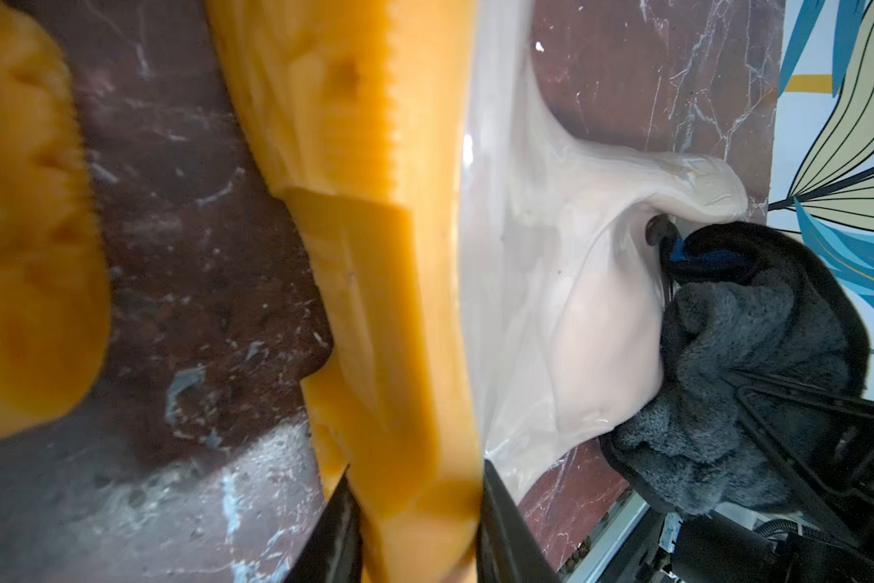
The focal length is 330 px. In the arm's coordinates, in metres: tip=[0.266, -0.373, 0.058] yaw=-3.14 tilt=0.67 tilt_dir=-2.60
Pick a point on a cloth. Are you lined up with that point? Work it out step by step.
Cloth: pixel (759, 312)
Where the gripper would land if lowered vertically: (418, 472)
Gap right in the image ≈ 0.207 m
Gap up in the image ≈ 0.022 m
Image right, in the arm's axes = (cos(yaw), sin(yaw)) = (cos(-3.14), sin(-3.14)) = (-1.000, -0.002)
Image up, in the arm's axes = (-sin(yaw), cos(yaw)) = (0.002, -1.000)
Move = gap right · image right + gap up · image up = 0.207 · (-1.000, -0.002) + 0.022 · (0.002, -1.000) = (-0.207, -0.022) m
Goal = tip + move = (0.266, -0.373) + (-0.207, -0.022) = (0.059, -0.395) m
Length of the move = √((-0.207)² + (-0.022)²) = 0.208 m
Lined up (within 0.02 m)? 0.208 ≥ 0.02, so no
